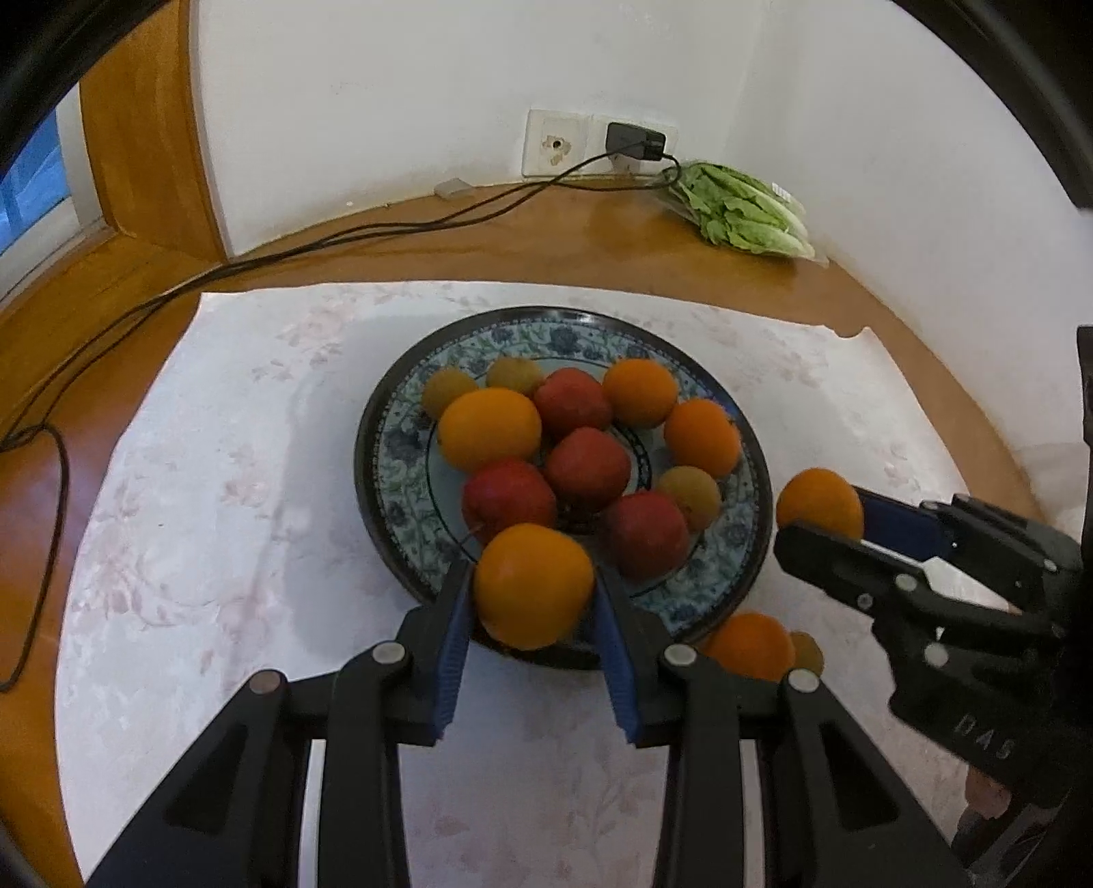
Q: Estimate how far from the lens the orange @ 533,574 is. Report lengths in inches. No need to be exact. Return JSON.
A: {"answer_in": 4}
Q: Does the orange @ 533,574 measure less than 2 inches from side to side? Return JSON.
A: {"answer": true}
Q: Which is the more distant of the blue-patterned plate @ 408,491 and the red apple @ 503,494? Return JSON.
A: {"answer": "blue-patterned plate"}
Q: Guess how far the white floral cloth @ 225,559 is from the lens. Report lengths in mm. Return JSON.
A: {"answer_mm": 134}
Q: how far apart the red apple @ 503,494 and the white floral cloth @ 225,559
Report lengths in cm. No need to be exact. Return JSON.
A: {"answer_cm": 12}
